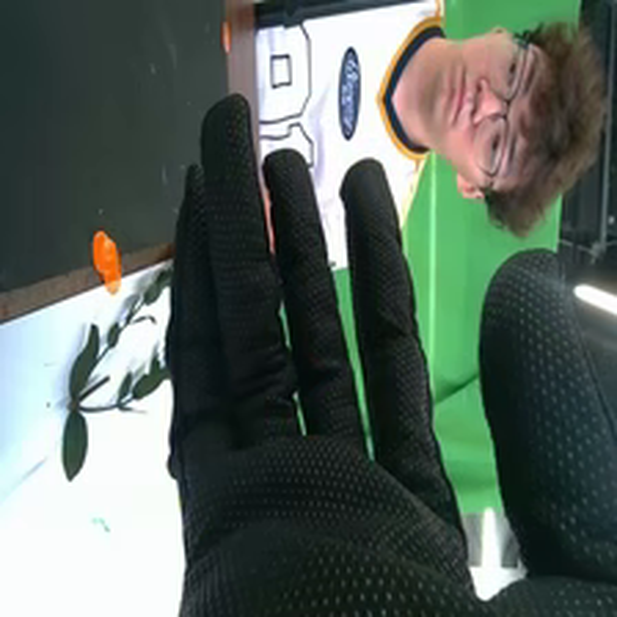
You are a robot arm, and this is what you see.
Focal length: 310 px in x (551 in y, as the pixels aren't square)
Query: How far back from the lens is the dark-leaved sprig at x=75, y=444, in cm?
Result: 15.2
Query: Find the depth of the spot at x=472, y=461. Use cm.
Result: 130.0
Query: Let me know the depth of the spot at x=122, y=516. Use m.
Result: 0.184
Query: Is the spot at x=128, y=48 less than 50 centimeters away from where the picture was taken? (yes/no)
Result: yes
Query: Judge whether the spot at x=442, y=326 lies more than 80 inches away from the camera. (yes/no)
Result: no
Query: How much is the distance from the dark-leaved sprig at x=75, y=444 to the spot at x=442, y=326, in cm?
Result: 124.7
